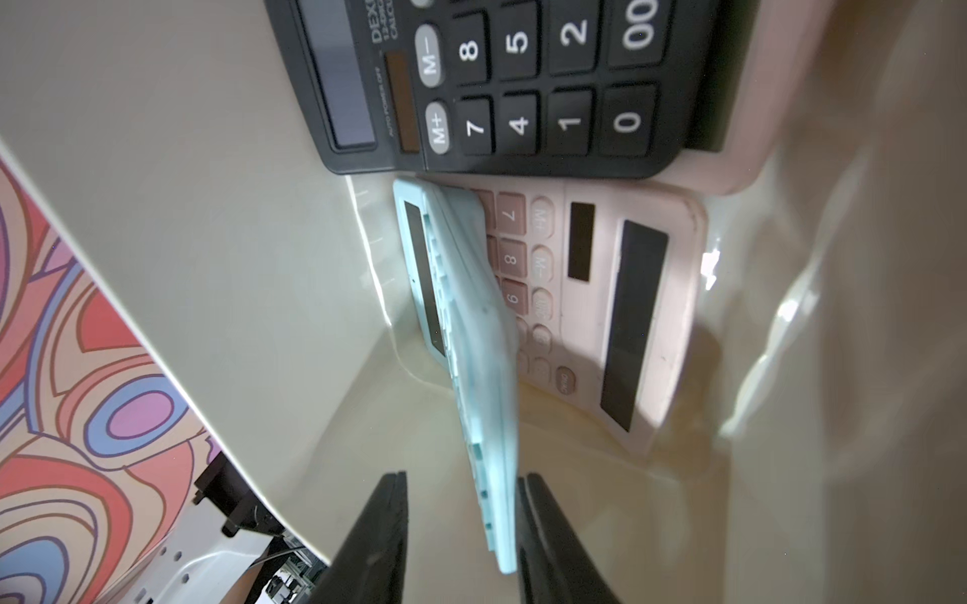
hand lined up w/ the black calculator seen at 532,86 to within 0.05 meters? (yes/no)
No.
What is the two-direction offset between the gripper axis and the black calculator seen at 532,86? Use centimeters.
Move 2.0 centimeters right and 9.7 centimeters up.
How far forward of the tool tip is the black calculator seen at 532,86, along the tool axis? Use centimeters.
About 6.5 centimeters, forward only.
